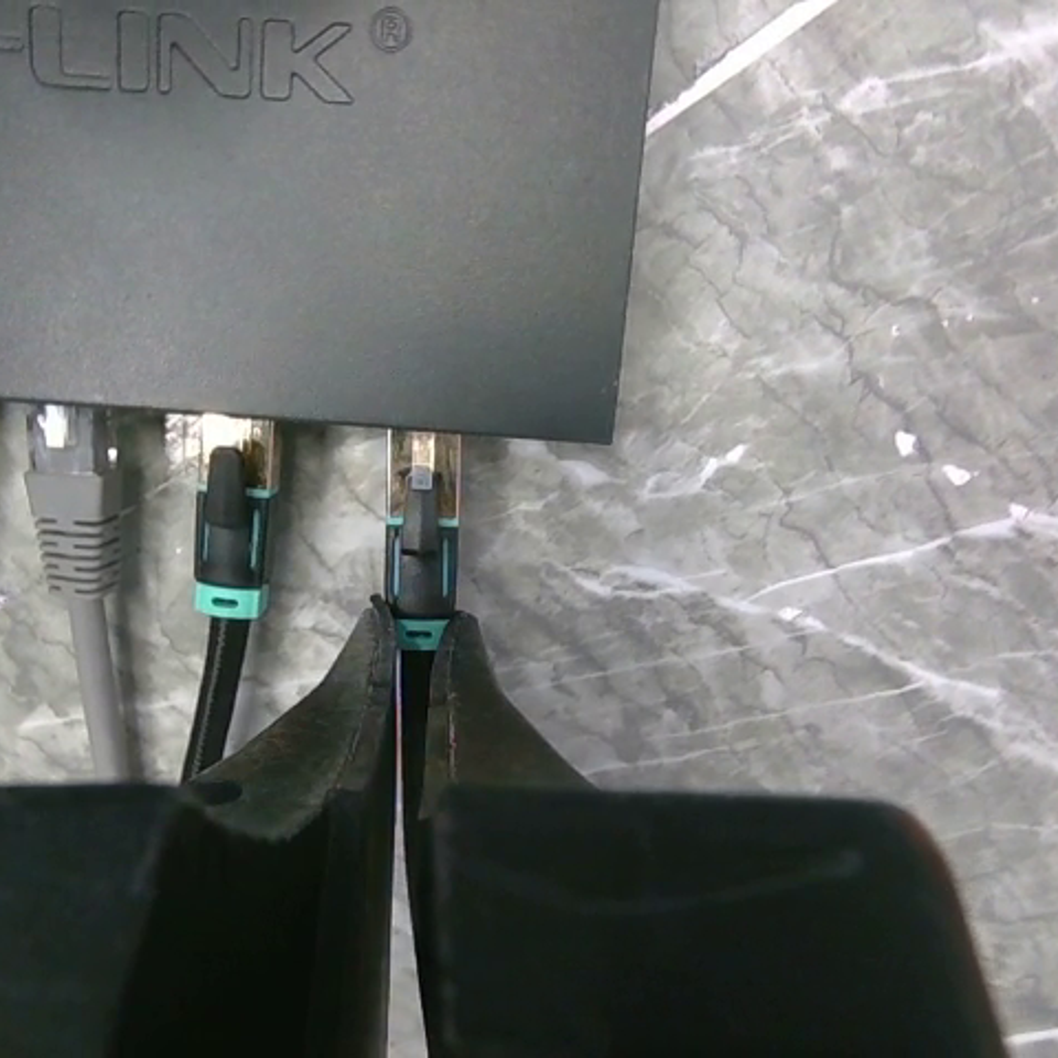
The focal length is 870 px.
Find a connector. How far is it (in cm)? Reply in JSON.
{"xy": [422, 483], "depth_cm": 13.1}
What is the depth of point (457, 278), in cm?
11.8
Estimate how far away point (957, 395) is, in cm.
14.7
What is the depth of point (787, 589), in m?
0.15
